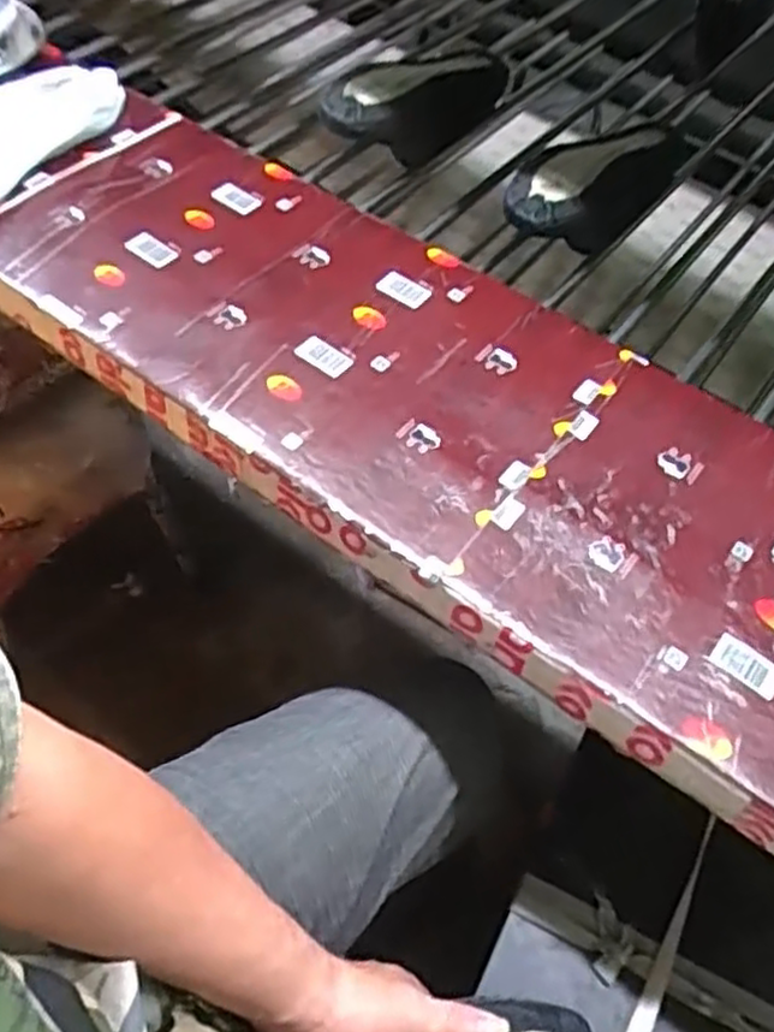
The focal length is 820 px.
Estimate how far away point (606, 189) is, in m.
0.683
